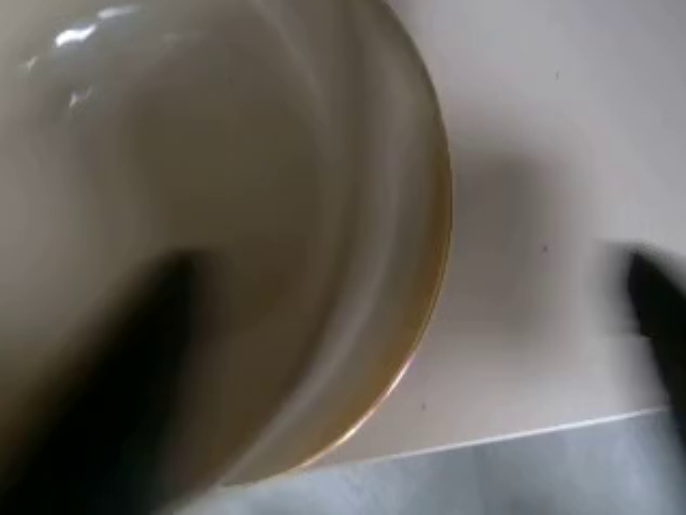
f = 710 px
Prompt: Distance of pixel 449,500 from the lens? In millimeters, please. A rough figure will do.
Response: 603

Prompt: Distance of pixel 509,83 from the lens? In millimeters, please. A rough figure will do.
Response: 191

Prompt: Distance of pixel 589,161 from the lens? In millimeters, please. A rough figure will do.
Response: 184

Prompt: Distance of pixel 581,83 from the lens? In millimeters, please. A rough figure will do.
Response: 184

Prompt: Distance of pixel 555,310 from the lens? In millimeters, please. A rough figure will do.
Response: 188

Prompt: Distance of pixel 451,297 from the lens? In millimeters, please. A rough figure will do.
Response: 196

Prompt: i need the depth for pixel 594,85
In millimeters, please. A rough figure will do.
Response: 183

